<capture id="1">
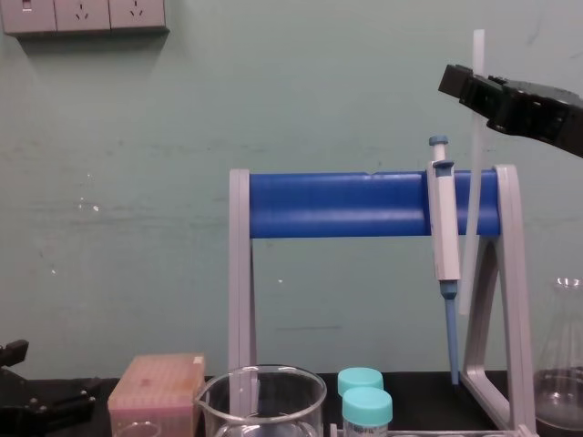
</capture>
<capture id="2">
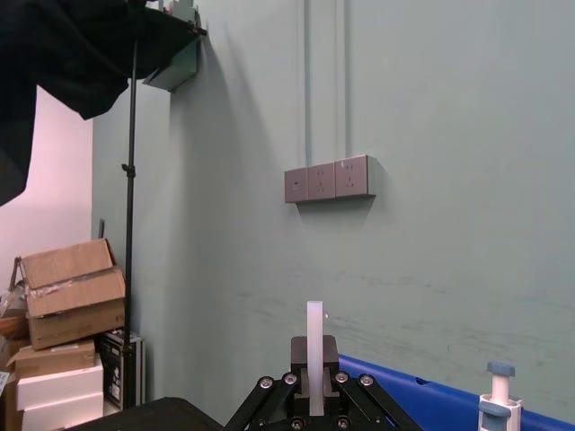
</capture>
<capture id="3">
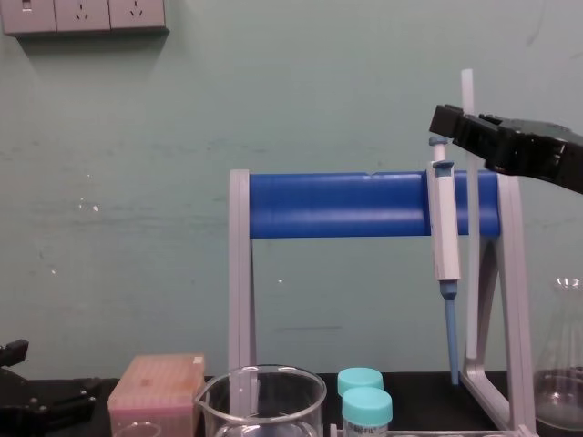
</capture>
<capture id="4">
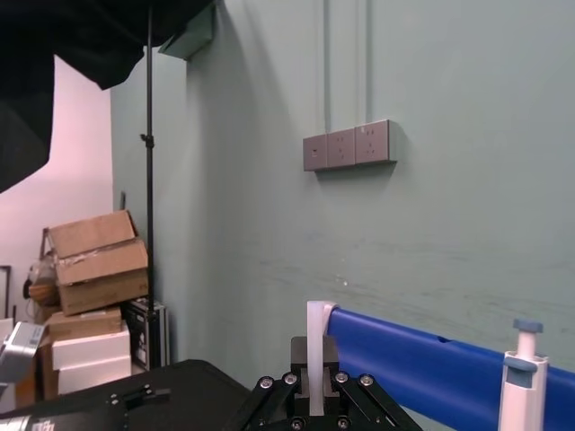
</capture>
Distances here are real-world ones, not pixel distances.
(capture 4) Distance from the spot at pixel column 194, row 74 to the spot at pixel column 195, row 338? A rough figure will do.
111 cm
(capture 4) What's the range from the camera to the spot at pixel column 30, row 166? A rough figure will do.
108 cm
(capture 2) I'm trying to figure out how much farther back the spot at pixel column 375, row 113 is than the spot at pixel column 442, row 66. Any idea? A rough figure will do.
10 cm
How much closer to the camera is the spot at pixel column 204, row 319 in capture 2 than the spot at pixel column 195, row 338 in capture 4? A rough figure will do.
24 cm
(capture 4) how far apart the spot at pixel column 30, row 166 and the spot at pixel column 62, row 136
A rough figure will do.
138 cm
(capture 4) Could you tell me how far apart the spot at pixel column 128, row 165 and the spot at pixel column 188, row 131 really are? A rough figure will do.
87 cm
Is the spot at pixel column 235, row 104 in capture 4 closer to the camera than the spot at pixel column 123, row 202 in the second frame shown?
yes
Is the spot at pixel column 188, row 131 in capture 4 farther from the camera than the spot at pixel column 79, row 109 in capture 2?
yes
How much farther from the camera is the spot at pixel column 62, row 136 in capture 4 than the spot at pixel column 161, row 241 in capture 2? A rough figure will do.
66 cm
